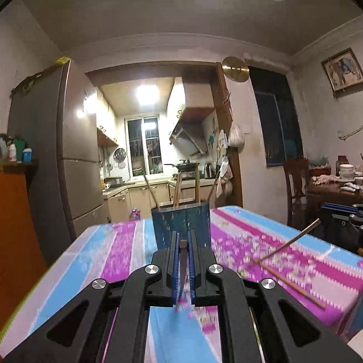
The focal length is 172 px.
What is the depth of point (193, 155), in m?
2.94
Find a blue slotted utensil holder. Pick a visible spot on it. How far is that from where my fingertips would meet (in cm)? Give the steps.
Where the fingertips would meet: at (182, 235), depth ~ 13.1 cm
Blue slotted utensil holder: at (179, 226), depth ~ 39.9 cm
Forward = object depth - fingertip depth = 39.9 - 13.1 = 26.8 cm
Right of the fingertips ~ -0.5 cm
Down from the fingertips ~ 5.1 cm
Straight-line distance = sqrt(forward**2 + right**2 + down**2) = sqrt(26.8**2 + (-0.5)**2 + 5.1**2) = 27.3 cm
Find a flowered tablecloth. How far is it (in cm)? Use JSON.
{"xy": [116, 251], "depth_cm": 48.9}
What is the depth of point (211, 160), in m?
2.39
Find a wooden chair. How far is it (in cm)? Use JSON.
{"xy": [294, 184], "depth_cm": 177.3}
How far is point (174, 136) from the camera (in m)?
3.05
